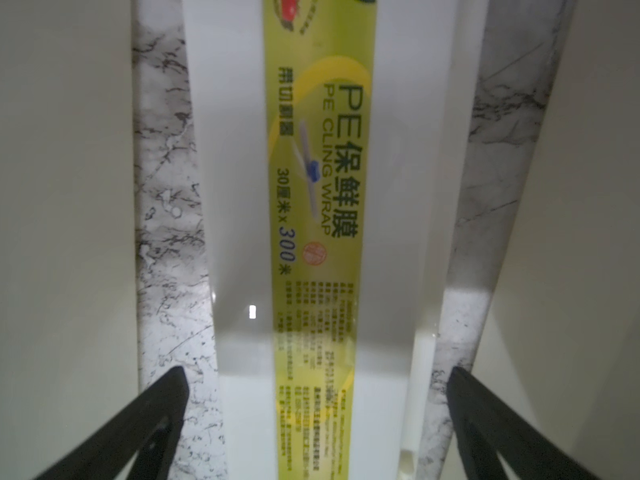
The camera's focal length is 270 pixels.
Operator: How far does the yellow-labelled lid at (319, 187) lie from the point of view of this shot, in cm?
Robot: Approx. 8.6 centimeters.
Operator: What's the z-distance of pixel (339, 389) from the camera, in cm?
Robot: Approx. 10.7 centimeters.
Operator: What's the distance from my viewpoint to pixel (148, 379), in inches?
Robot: Approx. 5.9 inches.
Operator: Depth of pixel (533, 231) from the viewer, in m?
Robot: Approx. 0.110 meters.
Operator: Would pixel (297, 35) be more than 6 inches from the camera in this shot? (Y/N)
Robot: N.
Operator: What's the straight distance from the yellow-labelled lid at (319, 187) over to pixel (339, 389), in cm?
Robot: Approx. 7.4 centimeters.
